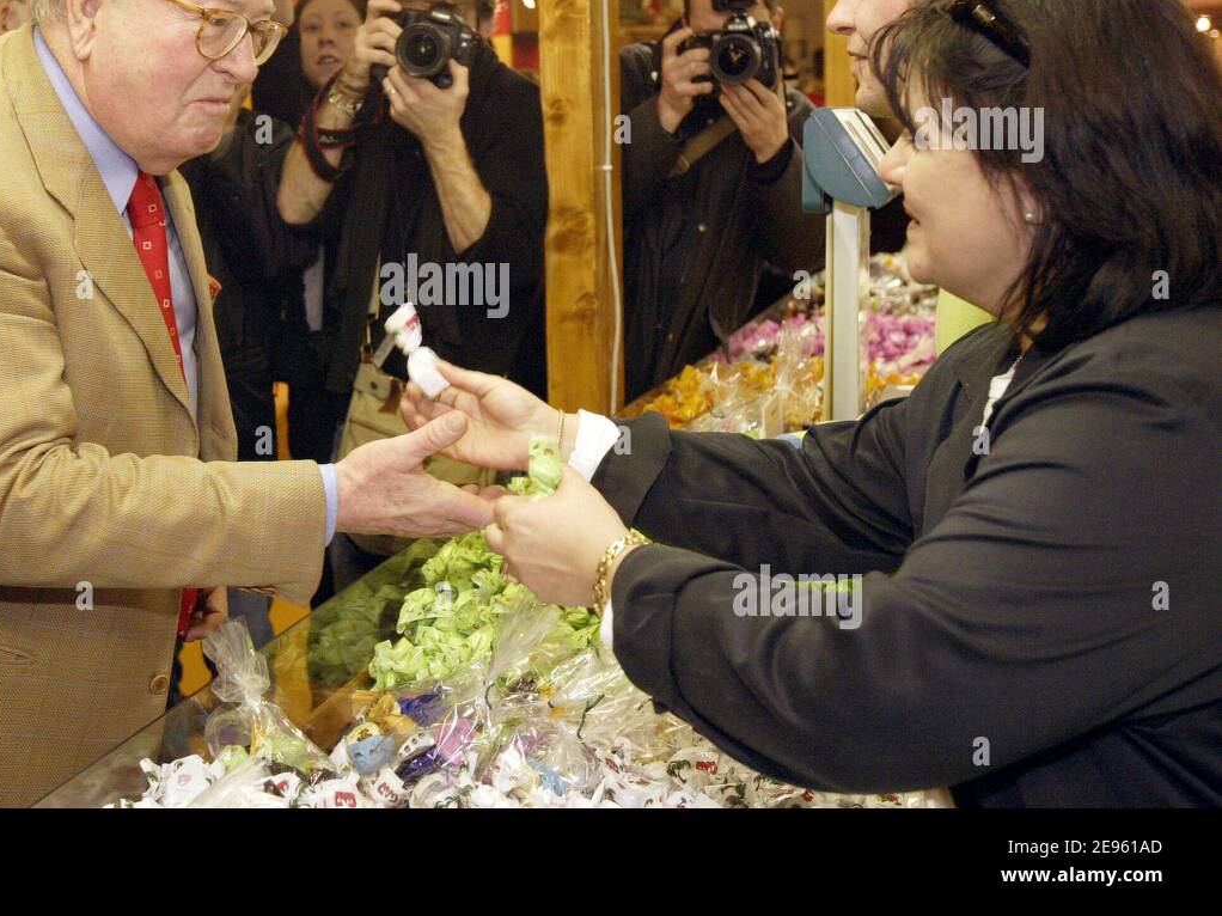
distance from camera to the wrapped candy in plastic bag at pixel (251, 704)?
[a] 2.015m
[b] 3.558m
a
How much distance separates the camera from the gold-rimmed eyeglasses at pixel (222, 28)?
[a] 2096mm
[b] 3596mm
a
